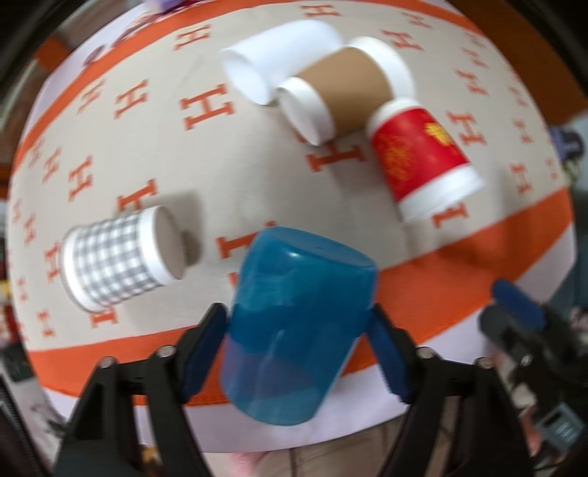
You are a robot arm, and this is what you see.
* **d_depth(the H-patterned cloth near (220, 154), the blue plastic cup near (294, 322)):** 7.7 centimeters
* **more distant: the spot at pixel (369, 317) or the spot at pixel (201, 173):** the spot at pixel (201, 173)
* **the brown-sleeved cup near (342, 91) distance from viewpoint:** 11.0 centimeters
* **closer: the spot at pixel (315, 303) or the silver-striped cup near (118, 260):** the spot at pixel (315, 303)
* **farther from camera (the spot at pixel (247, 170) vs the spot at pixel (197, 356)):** the spot at pixel (247, 170)
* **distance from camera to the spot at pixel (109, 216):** 16.0 centimeters
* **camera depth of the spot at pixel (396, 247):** 16.2 centimeters
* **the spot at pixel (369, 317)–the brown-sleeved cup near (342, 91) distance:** 12.9 centimeters
